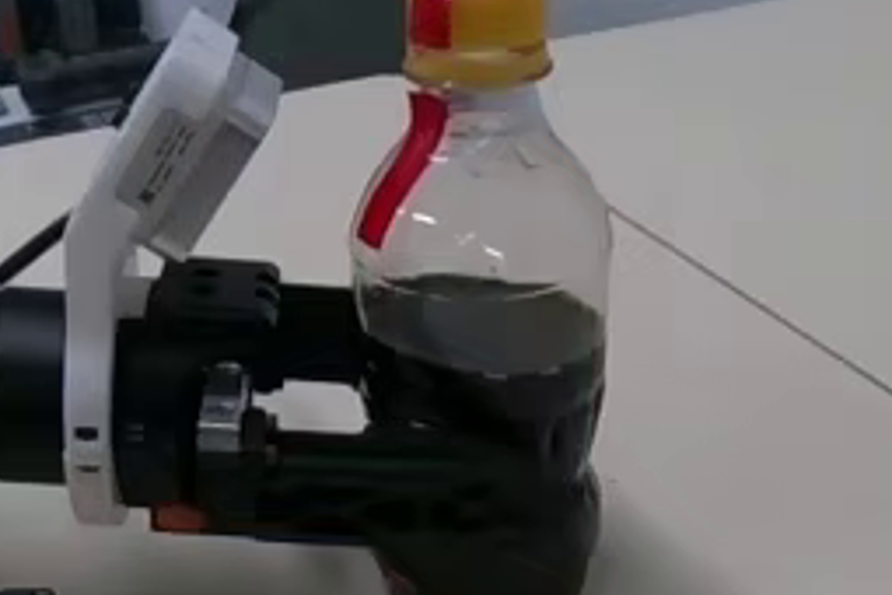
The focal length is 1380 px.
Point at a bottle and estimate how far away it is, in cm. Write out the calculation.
Location: (484, 229)
Endpoints: (358, 297), (606, 297)
Size in the image = 606 − 358 = 248 px
Real size ≈ 5.5 cm
Distance from the camera = focal length × real size ÷ size in the image = 1380 × 5.5 ÷ 248 = 30.6 cm
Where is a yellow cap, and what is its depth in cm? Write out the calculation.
Location: (477, 8)
Endpoints: (407, 22), (547, 22)
Size in the image = 547 − 407 = 140 px
Real size ≈ 2.8 cm
Distance from the camera = focal length × real size ÷ size in the image = 1380 × 2.8 ÷ 140 = 27.6 cm
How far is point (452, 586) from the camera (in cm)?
32.8
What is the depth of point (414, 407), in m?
0.315
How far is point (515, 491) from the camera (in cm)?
31.5
